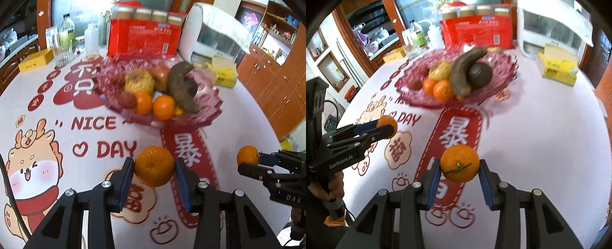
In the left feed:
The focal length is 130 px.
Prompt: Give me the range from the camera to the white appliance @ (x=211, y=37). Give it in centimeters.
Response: The depth is 37.1 cm.

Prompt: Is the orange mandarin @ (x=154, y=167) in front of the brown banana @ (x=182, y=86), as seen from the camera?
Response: Yes.

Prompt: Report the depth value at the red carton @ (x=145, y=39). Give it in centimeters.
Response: The camera is 38.2 cm from the red carton @ (x=145, y=39).

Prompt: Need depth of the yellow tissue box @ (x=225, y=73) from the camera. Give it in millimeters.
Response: It's about 401 mm away.

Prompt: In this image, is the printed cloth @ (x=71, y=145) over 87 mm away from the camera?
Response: Yes.

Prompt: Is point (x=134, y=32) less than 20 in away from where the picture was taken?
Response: Yes.

